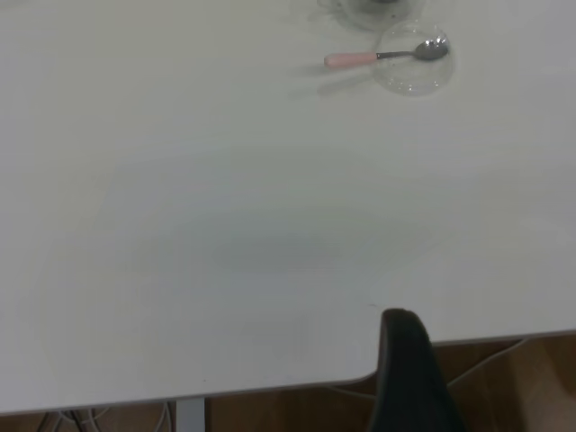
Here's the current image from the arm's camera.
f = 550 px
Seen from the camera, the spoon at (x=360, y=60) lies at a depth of 22.5 in.
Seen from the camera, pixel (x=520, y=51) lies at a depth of 22.8 in.
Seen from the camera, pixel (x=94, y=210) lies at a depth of 20.3 in.
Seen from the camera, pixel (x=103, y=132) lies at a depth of 21.7 in.
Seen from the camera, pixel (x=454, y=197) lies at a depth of 20.2 in.
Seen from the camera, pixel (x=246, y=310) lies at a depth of 18.7 in.
